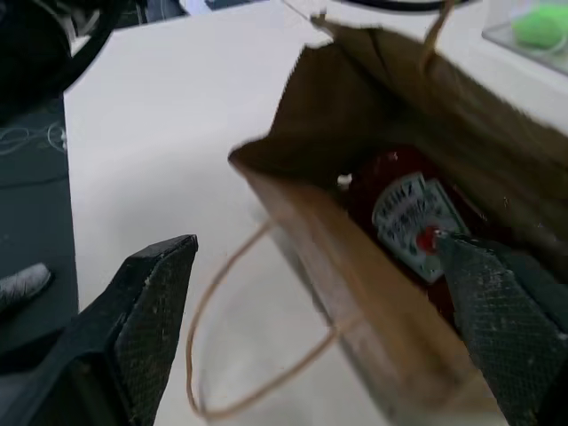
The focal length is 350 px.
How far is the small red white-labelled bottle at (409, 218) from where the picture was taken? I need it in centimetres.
around 22.1 cm
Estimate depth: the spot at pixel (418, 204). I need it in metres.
around 0.218 m
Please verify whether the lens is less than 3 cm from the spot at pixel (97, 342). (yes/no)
no
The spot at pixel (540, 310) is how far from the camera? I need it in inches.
around 2.4 in
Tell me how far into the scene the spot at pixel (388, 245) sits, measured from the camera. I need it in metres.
around 0.230 m
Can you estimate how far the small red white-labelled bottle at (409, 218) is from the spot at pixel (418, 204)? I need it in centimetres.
around 1.0 cm
